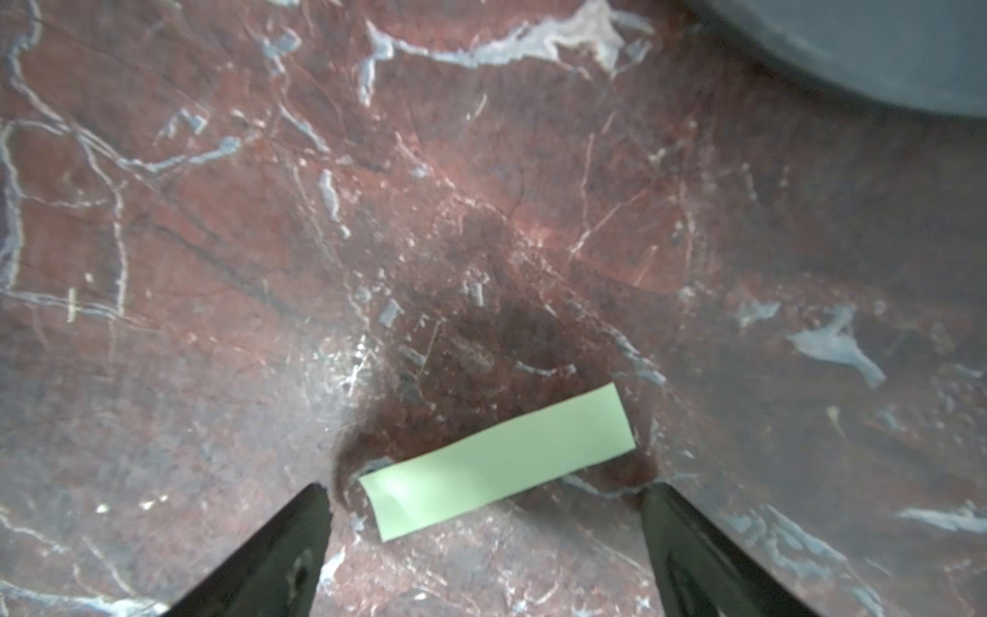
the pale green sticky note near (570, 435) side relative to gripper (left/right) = right
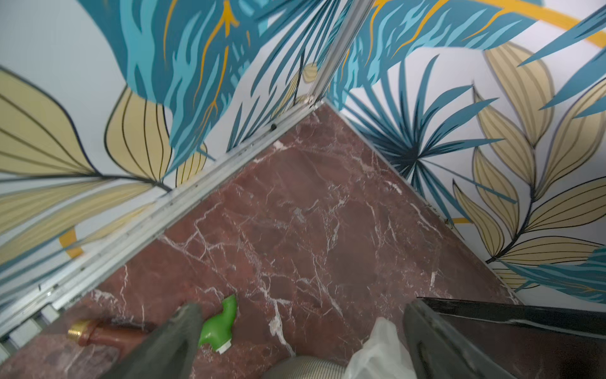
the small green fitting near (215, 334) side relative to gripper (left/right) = left
